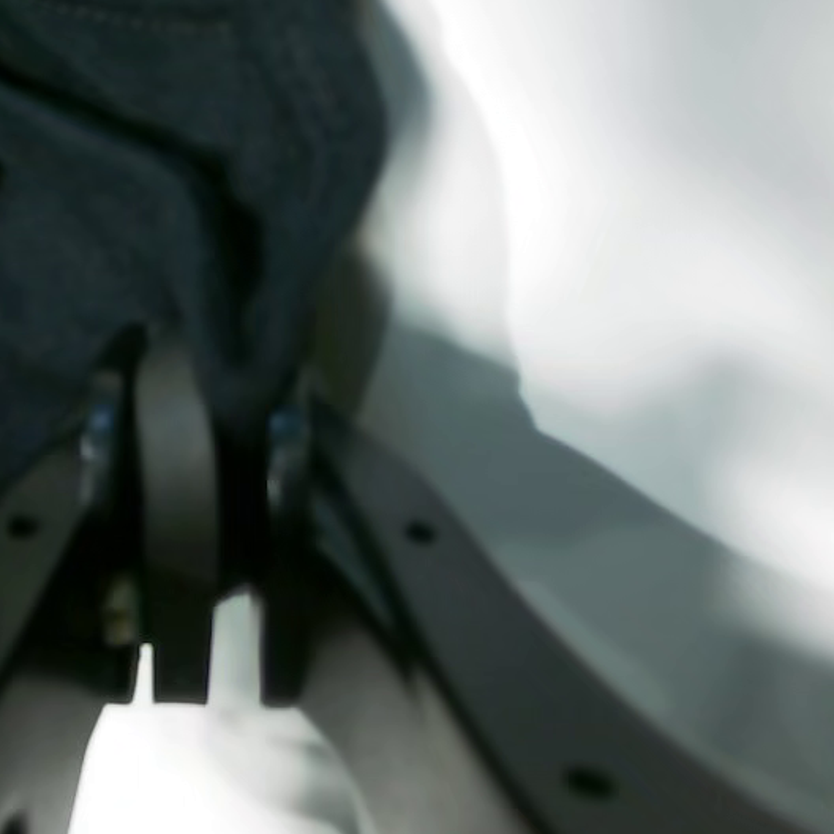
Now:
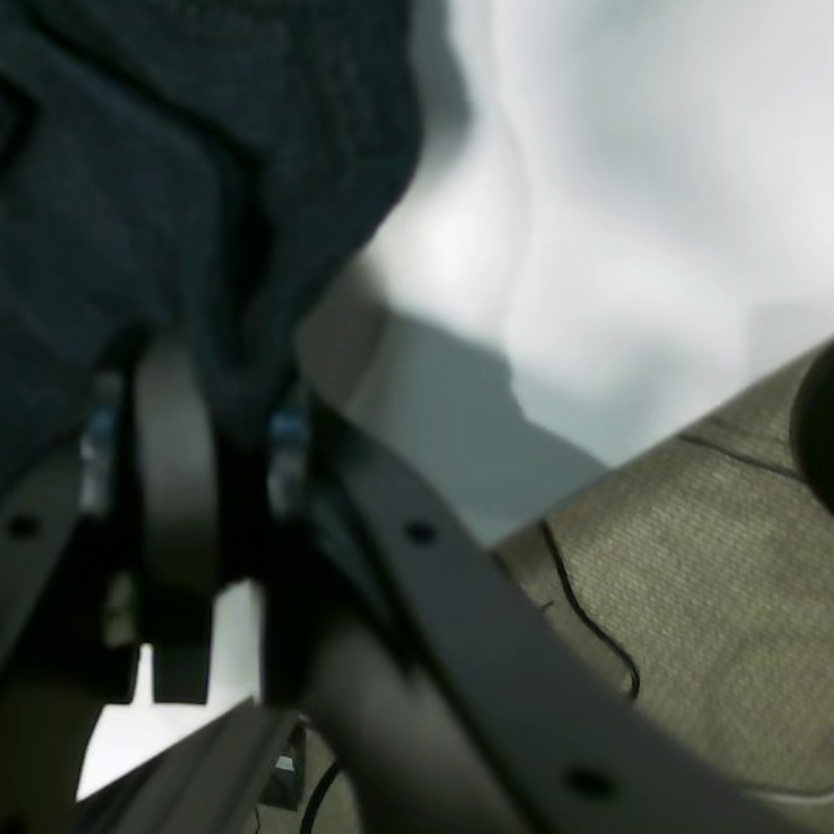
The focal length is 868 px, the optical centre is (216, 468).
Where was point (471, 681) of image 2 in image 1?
on the gripper
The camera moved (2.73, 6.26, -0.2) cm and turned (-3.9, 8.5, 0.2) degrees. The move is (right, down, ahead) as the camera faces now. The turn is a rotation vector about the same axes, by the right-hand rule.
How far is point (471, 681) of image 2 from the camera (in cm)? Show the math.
In image 1: it moves with the camera, so can't triangulate
Depth: about 6.5 cm
